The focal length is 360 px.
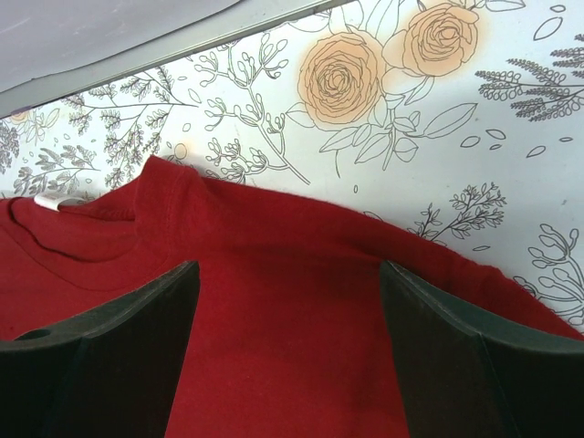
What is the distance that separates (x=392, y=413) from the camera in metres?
0.155

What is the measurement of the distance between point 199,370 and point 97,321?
138mm

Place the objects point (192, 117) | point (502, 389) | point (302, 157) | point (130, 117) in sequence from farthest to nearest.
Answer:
point (130, 117), point (192, 117), point (302, 157), point (502, 389)

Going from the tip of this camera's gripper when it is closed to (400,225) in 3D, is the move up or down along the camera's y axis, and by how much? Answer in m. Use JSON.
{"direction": "up", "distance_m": 0.018}

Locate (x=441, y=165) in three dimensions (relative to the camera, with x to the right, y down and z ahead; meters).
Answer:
(0.058, -0.022, 0.139)

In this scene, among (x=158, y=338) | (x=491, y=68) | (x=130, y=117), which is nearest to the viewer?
(x=158, y=338)

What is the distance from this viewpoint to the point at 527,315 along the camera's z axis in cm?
12.7

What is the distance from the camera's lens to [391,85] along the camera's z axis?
0.472ft

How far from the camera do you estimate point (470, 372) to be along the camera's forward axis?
74 millimetres

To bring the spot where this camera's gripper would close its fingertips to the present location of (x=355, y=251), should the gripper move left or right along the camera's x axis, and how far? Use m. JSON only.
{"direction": "right", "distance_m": 0.029}

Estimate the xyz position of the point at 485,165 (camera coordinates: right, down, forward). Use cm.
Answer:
(7.2, -2.1, 13.2)

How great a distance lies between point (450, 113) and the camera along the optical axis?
135mm

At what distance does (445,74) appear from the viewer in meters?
0.134

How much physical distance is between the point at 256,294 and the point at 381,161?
0.089 metres

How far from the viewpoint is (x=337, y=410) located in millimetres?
167

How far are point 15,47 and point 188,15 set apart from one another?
0.133 m

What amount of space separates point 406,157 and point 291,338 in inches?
3.93

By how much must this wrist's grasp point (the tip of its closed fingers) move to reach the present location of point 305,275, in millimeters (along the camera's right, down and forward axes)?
(7, 5, 19)

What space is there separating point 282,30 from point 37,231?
236mm

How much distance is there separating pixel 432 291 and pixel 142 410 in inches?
3.40

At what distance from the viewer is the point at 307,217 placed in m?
0.162

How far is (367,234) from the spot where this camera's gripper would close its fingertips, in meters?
0.036

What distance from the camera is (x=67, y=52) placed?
0.229 metres

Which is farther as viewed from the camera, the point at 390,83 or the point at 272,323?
the point at 272,323

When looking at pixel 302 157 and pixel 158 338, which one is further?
pixel 302 157

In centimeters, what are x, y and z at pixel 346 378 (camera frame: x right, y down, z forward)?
(2.5, 7.1, 16.3)

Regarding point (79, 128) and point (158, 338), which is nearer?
point (158, 338)
